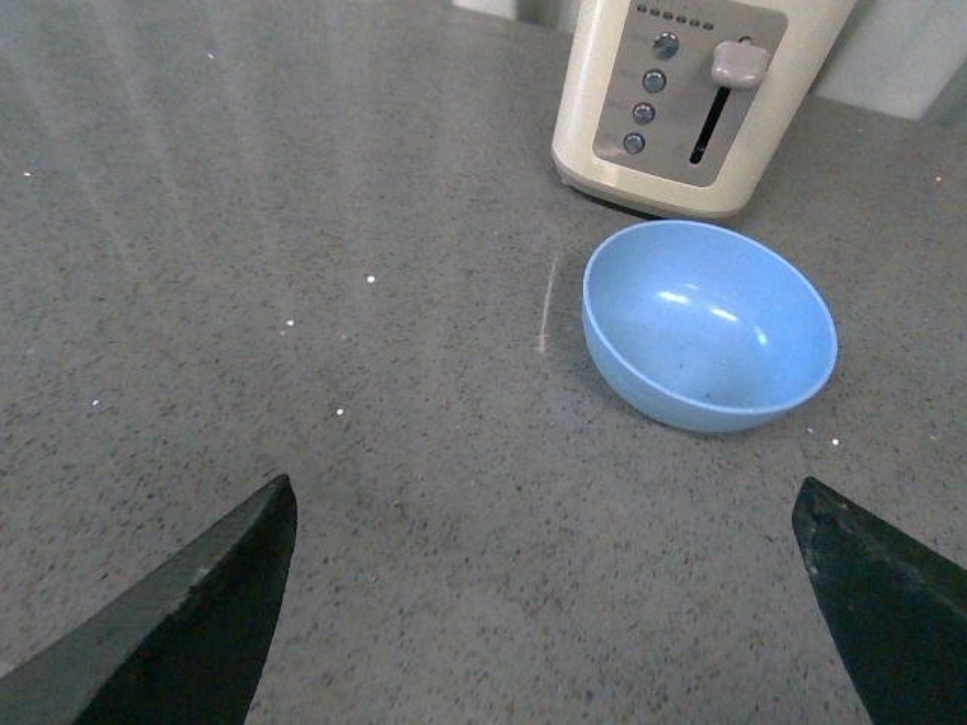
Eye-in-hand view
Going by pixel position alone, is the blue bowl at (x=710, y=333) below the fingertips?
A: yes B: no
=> B
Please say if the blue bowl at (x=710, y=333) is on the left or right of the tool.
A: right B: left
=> A
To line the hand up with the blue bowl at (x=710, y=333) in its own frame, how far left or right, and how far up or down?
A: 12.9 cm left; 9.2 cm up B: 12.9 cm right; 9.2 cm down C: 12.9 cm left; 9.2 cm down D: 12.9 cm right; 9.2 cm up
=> B
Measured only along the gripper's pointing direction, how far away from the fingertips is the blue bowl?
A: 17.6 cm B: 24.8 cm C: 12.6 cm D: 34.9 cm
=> B
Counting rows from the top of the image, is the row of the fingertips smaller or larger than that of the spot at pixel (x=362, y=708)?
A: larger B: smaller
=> B
